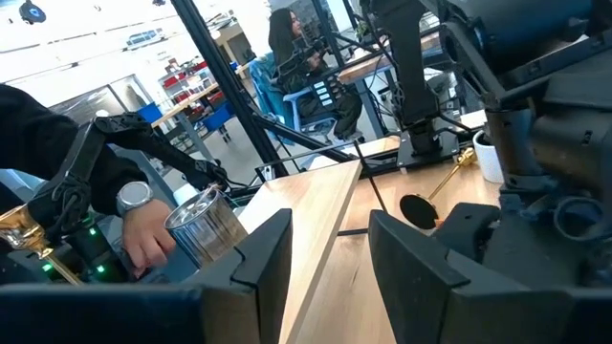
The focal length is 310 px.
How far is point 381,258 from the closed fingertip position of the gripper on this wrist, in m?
0.022

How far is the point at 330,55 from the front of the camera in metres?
2.155

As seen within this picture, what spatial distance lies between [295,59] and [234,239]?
6.543 ft

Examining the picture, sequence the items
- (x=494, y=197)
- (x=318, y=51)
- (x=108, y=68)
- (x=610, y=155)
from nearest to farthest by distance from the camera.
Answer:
(x=610, y=155) < (x=494, y=197) < (x=318, y=51) < (x=108, y=68)

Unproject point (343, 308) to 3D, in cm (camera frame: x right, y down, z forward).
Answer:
(5.6, 20.0, 44.7)

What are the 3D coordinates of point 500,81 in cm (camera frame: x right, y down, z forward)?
(11.6, -5.2, 18.2)

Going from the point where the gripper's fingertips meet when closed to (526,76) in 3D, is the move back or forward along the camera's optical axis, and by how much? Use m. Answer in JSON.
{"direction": "forward", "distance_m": 0.064}

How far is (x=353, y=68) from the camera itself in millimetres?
1960

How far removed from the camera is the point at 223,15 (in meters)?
4.661

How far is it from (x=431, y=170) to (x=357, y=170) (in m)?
0.246

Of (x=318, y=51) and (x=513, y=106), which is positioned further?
(x=318, y=51)

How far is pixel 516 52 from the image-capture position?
0.185m

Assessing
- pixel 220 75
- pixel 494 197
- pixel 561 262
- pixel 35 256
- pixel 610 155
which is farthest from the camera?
pixel 220 75

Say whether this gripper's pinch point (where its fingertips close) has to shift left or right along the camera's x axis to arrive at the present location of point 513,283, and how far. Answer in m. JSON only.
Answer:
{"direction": "right", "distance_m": 0.029}

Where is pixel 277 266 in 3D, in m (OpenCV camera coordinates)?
(-0.007, 0.024, 0.076)

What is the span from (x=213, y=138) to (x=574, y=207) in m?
5.038

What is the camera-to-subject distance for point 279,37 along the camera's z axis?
2.250 metres

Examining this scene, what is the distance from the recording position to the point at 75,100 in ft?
13.477

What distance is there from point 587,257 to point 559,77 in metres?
0.100

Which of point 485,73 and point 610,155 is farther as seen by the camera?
point 485,73

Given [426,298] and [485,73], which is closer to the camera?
[426,298]

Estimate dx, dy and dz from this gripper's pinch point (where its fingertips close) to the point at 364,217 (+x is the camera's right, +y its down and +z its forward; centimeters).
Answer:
(10.6, 7.4, 49.3)

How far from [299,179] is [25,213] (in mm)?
353

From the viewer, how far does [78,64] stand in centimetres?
411.4

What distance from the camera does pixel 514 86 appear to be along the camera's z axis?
17.7cm

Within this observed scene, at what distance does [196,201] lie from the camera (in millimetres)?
393

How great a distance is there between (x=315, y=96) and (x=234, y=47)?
3.204 metres
